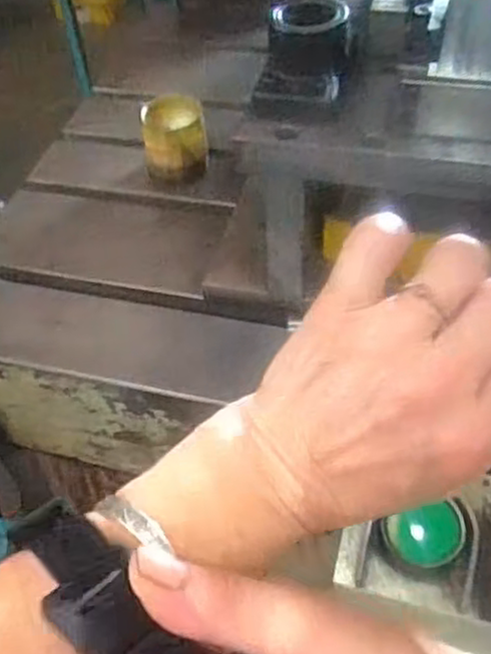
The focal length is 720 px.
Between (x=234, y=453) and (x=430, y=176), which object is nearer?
(x=234, y=453)

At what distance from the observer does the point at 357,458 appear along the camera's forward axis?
9.97 inches

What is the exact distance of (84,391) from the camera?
0.799m

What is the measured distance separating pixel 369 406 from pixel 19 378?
628mm

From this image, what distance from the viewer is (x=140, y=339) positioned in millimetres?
860

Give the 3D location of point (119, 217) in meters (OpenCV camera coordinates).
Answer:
(-0.171, -0.149, 0.978)

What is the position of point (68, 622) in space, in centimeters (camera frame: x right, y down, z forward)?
(-5.2, 8.8, 21.1)

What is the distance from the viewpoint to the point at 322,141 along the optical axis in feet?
2.163

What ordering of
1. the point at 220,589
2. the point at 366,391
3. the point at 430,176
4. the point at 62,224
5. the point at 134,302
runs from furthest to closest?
the point at 62,224
the point at 134,302
the point at 430,176
the point at 366,391
the point at 220,589

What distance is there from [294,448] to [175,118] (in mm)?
765

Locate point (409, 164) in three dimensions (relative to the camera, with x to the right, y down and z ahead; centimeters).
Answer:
(14.1, -14.0, 63.3)

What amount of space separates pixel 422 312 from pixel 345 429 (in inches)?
1.88

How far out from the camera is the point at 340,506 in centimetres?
26.2

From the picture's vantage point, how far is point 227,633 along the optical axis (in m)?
0.213

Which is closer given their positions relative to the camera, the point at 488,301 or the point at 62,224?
the point at 488,301

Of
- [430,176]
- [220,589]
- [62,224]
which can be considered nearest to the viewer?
[220,589]

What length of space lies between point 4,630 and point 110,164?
0.882 m

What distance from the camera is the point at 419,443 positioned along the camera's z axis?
0.240 metres

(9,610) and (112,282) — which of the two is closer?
(9,610)

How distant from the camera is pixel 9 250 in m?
0.914

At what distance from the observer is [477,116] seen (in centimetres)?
61.4

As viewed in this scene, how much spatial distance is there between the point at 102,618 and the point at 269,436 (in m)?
0.088

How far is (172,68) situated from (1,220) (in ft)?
1.703
